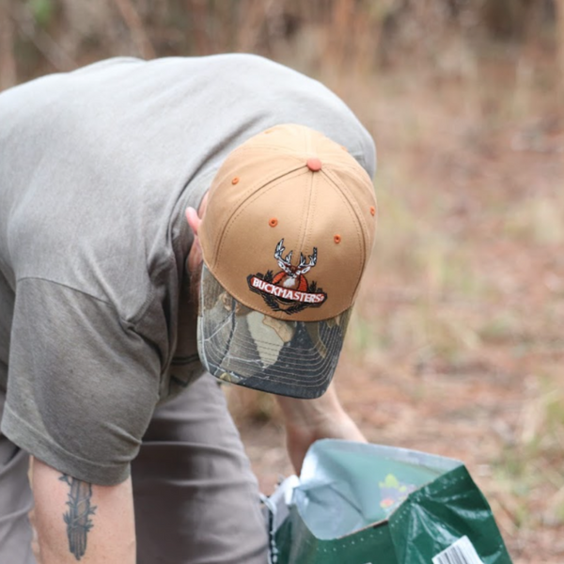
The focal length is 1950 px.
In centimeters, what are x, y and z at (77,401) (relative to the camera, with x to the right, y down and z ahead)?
(-35, 20, 333)

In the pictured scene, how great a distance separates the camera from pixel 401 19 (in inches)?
522

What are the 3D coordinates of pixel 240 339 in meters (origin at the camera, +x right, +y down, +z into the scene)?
(-0.07, 0.10, 3.28)

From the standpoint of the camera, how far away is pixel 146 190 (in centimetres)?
336

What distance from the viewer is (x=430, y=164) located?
13.9 meters

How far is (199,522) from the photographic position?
4609 mm

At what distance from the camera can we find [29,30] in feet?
25.6

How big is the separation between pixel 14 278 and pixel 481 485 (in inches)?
122

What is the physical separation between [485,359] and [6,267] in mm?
4990

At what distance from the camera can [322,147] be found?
3264 mm

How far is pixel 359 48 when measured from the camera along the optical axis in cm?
769

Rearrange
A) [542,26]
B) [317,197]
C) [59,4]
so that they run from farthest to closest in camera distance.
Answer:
1. [542,26]
2. [59,4]
3. [317,197]

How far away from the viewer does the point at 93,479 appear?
349 centimetres

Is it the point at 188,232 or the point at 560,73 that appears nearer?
the point at 188,232

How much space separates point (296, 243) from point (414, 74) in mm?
11815

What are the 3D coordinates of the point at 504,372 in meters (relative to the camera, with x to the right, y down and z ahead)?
(0.94, 0.38, 8.27)

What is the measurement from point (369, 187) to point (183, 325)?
0.56 metres

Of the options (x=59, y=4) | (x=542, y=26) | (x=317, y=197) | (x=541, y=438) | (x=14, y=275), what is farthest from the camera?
(x=542, y=26)

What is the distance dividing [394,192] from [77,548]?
27.2ft

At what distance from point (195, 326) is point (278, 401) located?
1.24m

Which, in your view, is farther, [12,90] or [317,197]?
[12,90]

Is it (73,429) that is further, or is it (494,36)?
(494,36)

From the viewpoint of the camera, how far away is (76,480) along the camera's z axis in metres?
3.49
